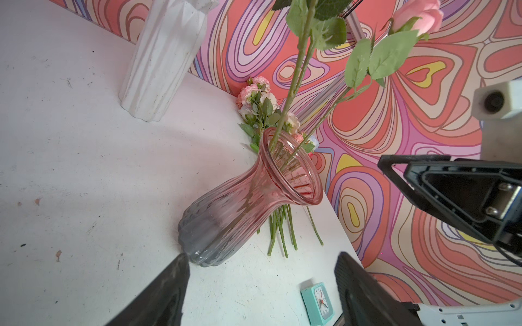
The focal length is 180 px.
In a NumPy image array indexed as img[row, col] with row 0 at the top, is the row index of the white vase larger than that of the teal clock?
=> no
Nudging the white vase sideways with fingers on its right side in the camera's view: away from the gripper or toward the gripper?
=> away from the gripper
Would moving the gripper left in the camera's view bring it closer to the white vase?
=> yes
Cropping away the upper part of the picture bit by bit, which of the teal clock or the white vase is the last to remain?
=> the teal clock
